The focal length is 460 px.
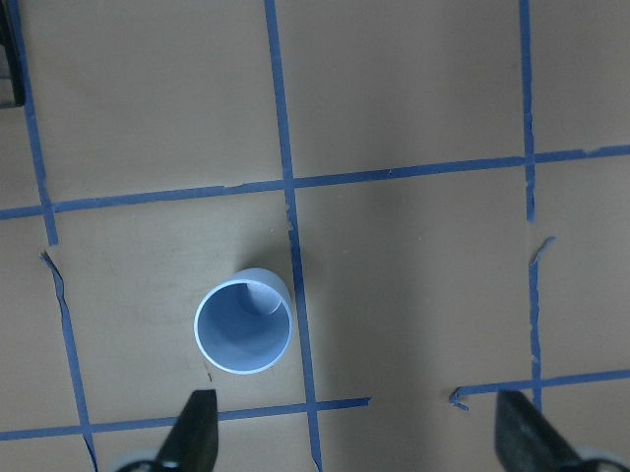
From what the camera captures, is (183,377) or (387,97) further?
(183,377)

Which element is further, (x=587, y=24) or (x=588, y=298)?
(x=588, y=298)

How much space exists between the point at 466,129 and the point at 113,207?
357 millimetres

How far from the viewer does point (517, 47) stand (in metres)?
0.438

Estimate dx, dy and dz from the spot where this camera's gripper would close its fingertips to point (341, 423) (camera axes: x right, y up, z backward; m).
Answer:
(0.013, -0.142, -0.330)

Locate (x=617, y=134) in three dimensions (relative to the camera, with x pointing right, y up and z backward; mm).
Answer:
(298, 103, -451)

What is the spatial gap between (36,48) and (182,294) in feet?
0.893

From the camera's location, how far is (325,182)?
1.488 ft

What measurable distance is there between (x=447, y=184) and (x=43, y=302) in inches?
16.78

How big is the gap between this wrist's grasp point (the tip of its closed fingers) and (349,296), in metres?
0.311

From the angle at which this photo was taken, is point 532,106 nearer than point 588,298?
Yes

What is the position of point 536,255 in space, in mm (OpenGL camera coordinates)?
(224, -18, -467)

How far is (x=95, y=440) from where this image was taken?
1.601 ft

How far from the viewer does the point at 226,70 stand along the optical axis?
437 mm

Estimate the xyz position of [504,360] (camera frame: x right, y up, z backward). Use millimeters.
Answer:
(198, -130, -483)

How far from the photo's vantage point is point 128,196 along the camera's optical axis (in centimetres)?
45.2

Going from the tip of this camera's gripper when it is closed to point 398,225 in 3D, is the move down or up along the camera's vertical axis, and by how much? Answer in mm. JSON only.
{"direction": "up", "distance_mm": 70}

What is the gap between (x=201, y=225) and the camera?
0.458 meters

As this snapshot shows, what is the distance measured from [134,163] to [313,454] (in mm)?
358

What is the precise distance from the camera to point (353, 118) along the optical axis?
1.460 ft

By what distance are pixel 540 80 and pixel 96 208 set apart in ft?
1.488

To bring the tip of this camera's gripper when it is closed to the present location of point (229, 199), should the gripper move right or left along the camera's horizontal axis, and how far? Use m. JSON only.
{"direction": "left", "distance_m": 0.100}

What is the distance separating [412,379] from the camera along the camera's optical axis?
19.07 inches

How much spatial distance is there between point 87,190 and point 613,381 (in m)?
0.583

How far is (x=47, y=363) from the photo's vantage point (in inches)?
18.68
